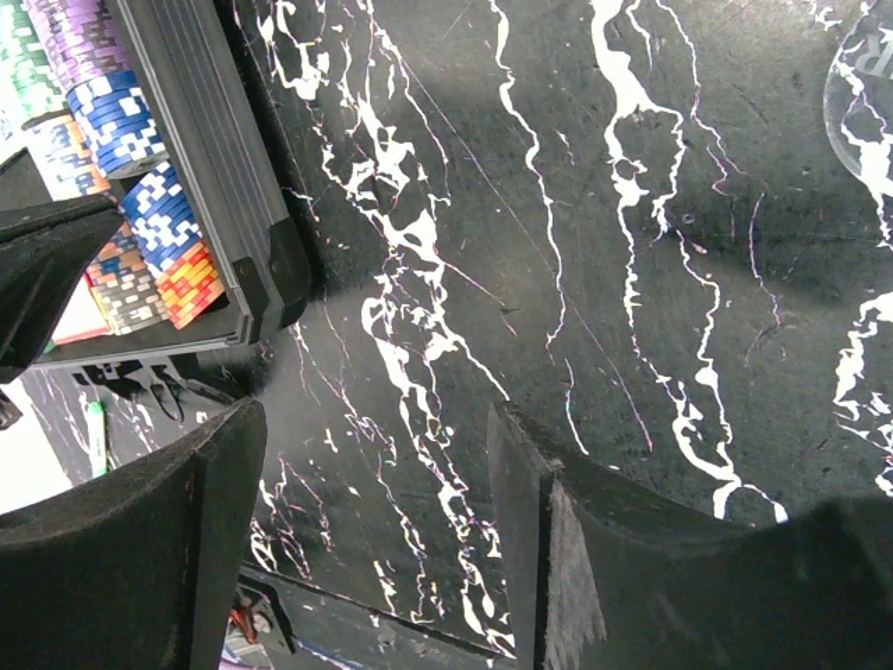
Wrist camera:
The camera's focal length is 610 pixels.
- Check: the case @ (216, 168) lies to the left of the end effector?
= yep
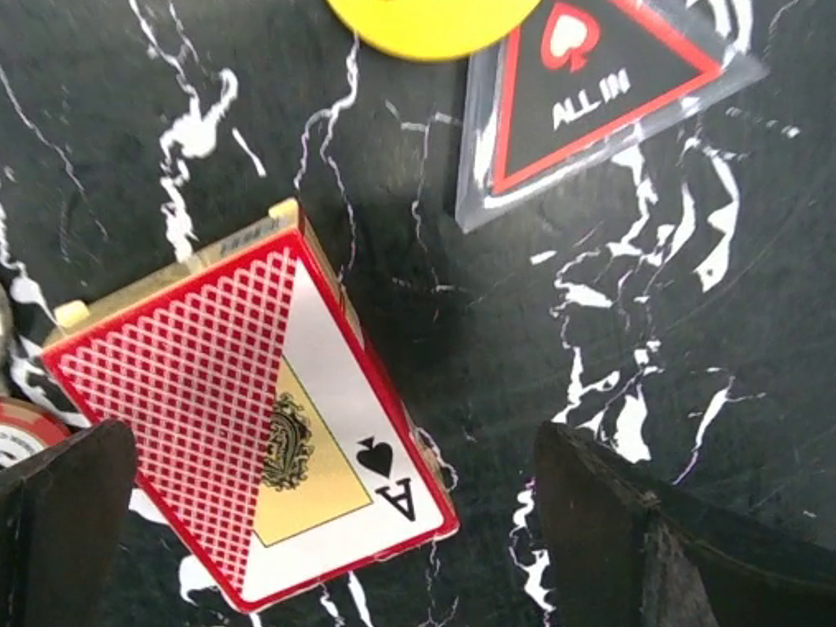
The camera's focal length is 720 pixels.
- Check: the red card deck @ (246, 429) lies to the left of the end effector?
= yep
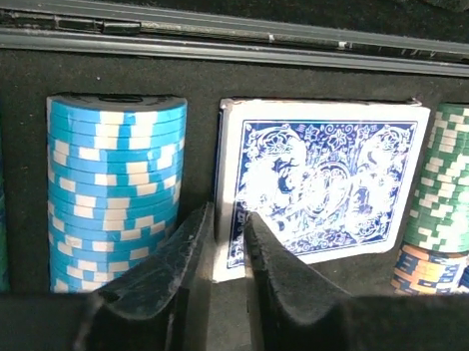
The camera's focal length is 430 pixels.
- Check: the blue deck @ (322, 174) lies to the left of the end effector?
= nope
